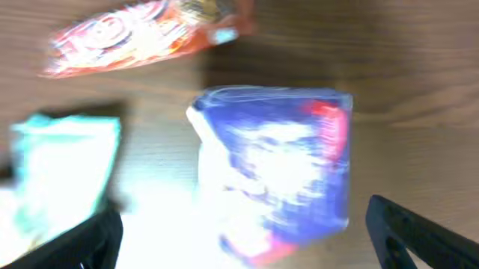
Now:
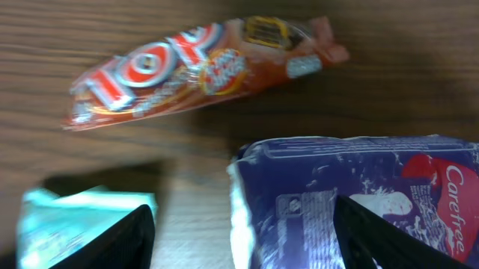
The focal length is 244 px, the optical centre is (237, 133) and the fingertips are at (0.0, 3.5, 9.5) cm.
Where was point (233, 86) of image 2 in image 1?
[174, 49]
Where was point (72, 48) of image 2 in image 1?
[39, 12]
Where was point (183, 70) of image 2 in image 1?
[134, 35]
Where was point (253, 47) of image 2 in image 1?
[189, 20]
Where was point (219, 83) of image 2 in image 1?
[163, 46]
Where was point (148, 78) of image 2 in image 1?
[106, 40]
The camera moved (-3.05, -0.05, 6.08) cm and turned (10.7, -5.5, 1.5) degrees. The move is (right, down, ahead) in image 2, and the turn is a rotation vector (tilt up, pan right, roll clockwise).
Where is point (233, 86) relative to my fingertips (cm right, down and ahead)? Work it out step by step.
Match in image 1: (174, 49)
Lens distortion: small
Without the rotation = (174, 49) rotated by (-10.7, 5.5, -1.5) degrees = (199, 100)
Disparity in x = 199 − 233 = -34 px
Pixels from centre = 199 − 237 = -38 px
Depth = (focal length × move right − pixels from centre × move ahead) ÷ disparity = (244 × (-3.05) − (-38) × 6.08) ÷ (-34) = (-744.2 − (-231.04)) ÷ (-34) = -513.16 ÷ (-34) = 15.1 cm
Right of the camera = (x − centre x) × depth ÷ focal length = (233 − 237) × 15.1 ÷ 244 = -0.2 cm
Down from the camera = (y − centre y) × depth ÷ focal length = (86 − 133) × 15.1 ÷ 244 = -2.9 cm
Offset = (right, down, depth) − fingertips = (-0.2, -2.9, 15.1) − (0.0, 3.5, 9.5) = (-0.2, -6.4, 5.6) cm
Between the fingers? no
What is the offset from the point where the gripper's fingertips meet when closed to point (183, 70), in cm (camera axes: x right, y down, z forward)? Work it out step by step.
Match in image 1: (134, 35)
Lens distortion: small
Without the rotation = (134, 35) rotated by (-10.7, 5.5, -1.5) degrees = (163, 89)
Disparity in x = 163 − 183 = -20 px
Pixels from centre = 163 − 237 = -74 px
Depth = (focal length × move right − pixels from centre × move ahead) ÷ disparity = (244 × (-3.05) − (-74) × 6.08) ÷ (-20) = (-744.2 − (-449.92)) ÷ (-20) = -294.28 ÷ (-20) = 14.7 cm
Right of the camera = (x − centre x) × depth ÷ focal length = (183 − 237) × 14.7 ÷ 244 = -3.3 cm
Down from the camera = (y − centre y) × depth ÷ focal length = (70 − 133) × 14.7 ÷ 244 = -3.8 cm
Offset = (right, down, depth) − fingertips = (-3.3, -3.8, 14.7) − (0.0, 3.5, 9.5) = (-3.3, -7.3, 5.2) cm
Between the fingers? no
